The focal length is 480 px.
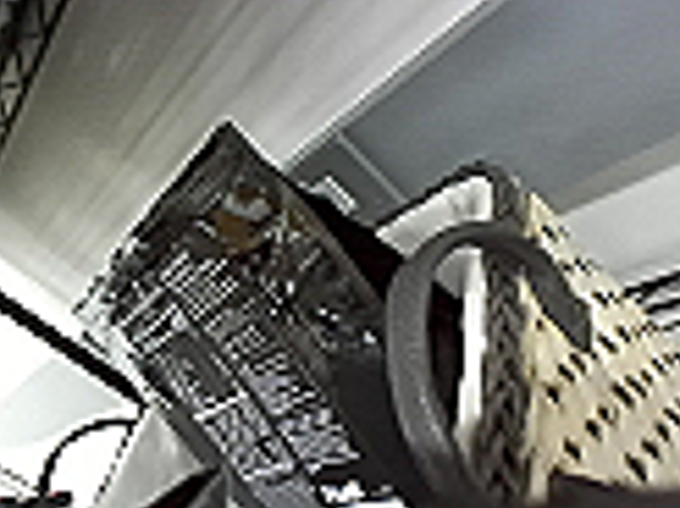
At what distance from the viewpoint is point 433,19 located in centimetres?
30.7

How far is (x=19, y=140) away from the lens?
1.606 ft

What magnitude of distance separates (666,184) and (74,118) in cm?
50.1

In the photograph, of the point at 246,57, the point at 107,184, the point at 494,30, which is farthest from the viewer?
the point at 107,184

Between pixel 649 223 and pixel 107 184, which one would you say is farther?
pixel 107 184

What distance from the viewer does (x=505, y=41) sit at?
28.6cm

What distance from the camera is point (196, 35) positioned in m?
0.361

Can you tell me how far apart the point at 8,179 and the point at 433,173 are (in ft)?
1.618

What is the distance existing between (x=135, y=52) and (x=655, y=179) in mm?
407

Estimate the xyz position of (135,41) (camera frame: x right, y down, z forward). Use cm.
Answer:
(-16.6, -17.3, 38.0)

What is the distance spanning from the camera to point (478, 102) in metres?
0.313

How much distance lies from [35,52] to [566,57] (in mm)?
384

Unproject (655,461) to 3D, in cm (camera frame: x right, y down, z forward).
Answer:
(13.0, 8.6, 20.8)

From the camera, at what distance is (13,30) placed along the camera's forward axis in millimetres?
344

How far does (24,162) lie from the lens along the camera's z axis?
0.509m

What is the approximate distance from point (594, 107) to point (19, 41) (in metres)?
0.410

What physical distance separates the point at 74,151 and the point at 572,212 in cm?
46.7

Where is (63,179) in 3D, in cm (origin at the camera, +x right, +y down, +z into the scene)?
(-30.4, -8.2, 50.8)

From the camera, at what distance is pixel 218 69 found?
0.374 m

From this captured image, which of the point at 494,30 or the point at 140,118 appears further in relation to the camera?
the point at 140,118

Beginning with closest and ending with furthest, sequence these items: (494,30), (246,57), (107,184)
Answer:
1. (494,30)
2. (246,57)
3. (107,184)

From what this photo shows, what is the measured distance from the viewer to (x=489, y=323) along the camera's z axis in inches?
7.46

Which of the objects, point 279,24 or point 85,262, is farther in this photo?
point 85,262
